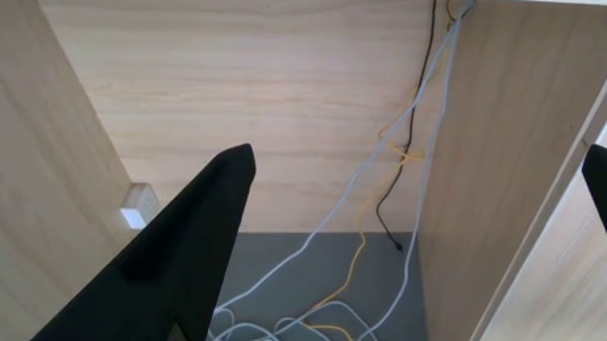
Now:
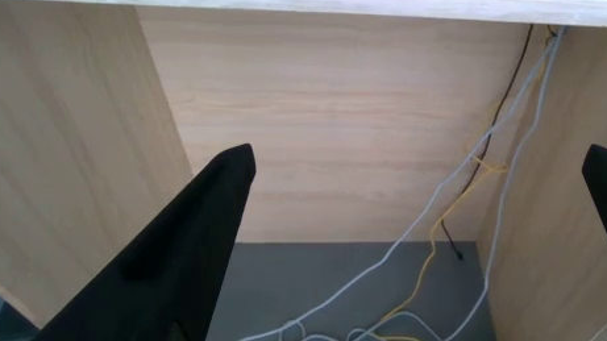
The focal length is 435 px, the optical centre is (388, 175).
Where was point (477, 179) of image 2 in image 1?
[405, 169]
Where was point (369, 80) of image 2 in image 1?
[280, 68]
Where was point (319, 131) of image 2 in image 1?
[239, 118]
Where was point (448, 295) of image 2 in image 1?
[382, 286]
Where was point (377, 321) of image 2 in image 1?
[307, 310]
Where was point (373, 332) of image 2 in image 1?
[302, 321]
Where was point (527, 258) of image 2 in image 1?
[443, 248]
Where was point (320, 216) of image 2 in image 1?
[256, 205]
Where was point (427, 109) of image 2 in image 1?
[343, 98]
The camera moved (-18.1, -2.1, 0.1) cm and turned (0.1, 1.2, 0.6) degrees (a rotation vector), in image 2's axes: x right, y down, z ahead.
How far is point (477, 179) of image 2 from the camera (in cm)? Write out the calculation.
In image 1: (405, 169)
Lens distortion: small
With the camera's turn undone = (405, 169) rotated by (-0.1, -1.2, -0.6) degrees = (396, 170)
Parallax in x = 396 - 477 = -81 px
Pixels from centre = 396 - 388 = 8 px
Depth = (focal length × move right - pixels from centre × move ahead) / parallax = (435 × (-18.1) - 8 × 0.1) / (-81) = (-7873.5 - 0.8) / (-81) = -7874.3 / (-81) = 97.2 cm
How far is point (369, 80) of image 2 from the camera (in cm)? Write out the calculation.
In image 1: (280, 68)
Lens distortion: small
With the camera's turn undone = (280, 68) rotated by (-0.1, -1.2, -0.6) degrees = (269, 69)
Parallax in x = 269 - 369 = -100 px
Pixels from centre = 269 - 388 = -119 px
Depth = (focal length × move right - pixels from centre × move ahead) / parallax = (435 × (-18.1) - (-119) × 0.1) / (-100) = (-7873.5 - (-11.9)) / (-100) = -7861.6 / (-100) = 78.6 cm
